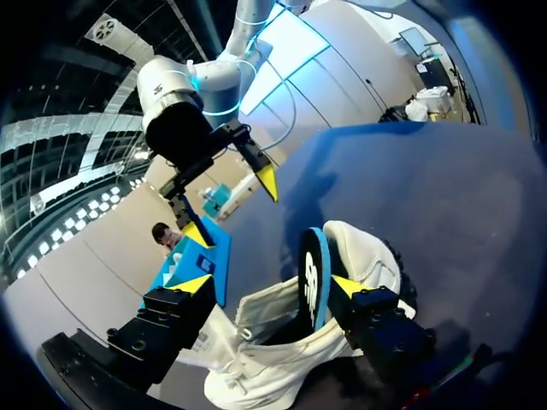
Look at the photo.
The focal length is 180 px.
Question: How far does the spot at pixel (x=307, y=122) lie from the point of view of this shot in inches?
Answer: 75.8 inches.

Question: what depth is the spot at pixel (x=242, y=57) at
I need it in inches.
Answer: 16.2 inches.

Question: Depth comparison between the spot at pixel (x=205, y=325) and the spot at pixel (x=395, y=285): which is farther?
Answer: The spot at pixel (x=205, y=325).

